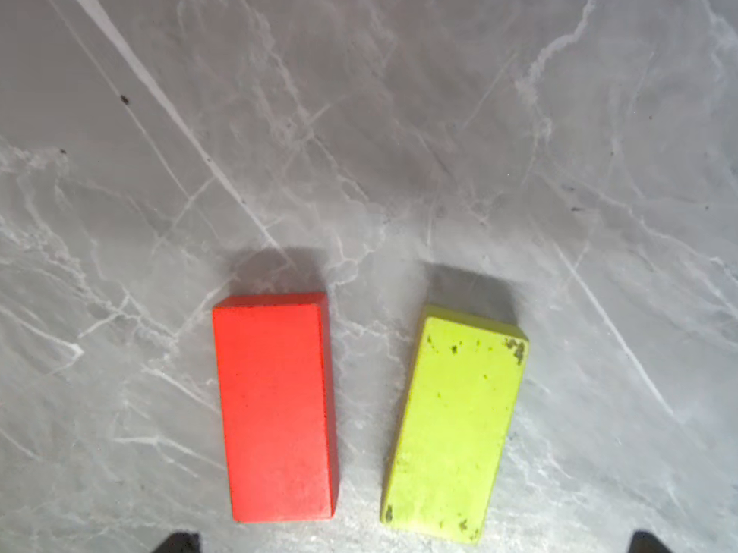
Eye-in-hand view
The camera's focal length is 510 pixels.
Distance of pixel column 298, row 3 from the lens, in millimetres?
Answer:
Around 143 millimeters
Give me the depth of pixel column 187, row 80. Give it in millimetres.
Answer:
Around 149 millimeters
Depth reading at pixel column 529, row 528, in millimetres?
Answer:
Around 163 millimeters
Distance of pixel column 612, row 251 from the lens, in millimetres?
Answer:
Around 147 millimeters
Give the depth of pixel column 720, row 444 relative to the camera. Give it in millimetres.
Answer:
Around 154 millimeters
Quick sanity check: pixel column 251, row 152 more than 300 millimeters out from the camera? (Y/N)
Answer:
N
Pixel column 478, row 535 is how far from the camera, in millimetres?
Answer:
Around 149 millimeters
